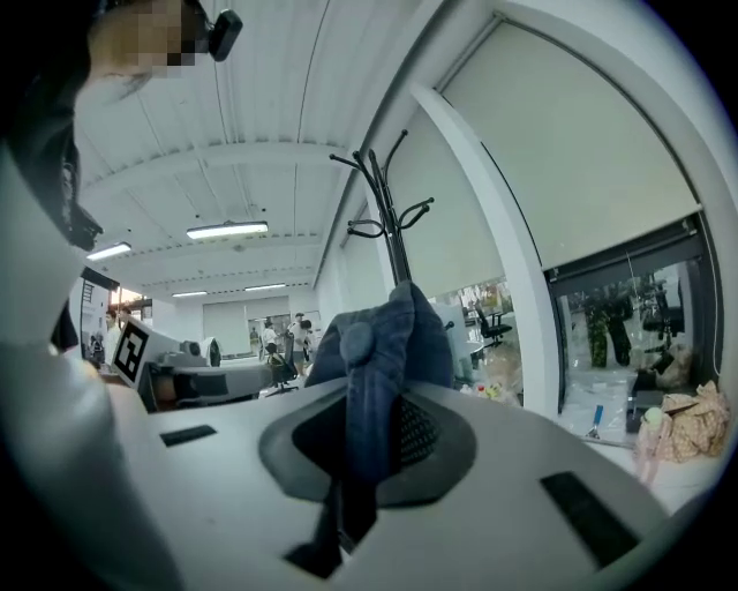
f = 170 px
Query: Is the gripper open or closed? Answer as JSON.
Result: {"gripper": "closed"}
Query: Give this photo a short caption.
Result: Gripper holding blue fabric indoors
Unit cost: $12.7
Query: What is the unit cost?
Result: $12.7
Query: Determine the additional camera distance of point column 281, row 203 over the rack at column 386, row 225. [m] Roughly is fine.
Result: 1.7 m
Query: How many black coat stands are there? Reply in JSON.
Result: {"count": 1}
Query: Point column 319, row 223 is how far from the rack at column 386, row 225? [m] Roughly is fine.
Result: 2.8 m
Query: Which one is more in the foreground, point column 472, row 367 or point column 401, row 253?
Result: Point column 401, row 253
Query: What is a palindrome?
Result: A palindrome is a word or phrase that reads the same forwards and backwards.
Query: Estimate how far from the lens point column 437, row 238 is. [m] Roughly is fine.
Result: 1.1 m
